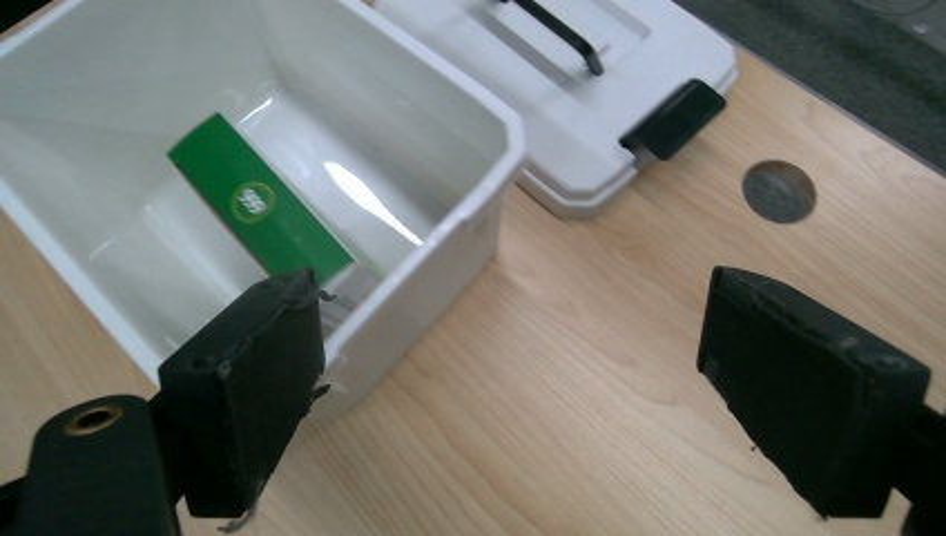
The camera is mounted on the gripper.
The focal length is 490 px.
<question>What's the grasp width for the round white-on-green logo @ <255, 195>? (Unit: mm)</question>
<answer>17</answer>
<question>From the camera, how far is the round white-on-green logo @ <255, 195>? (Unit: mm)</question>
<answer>187</answer>
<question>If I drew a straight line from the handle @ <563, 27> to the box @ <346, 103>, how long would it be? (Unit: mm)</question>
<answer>149</answer>
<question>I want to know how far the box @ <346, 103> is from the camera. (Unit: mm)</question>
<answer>325</answer>
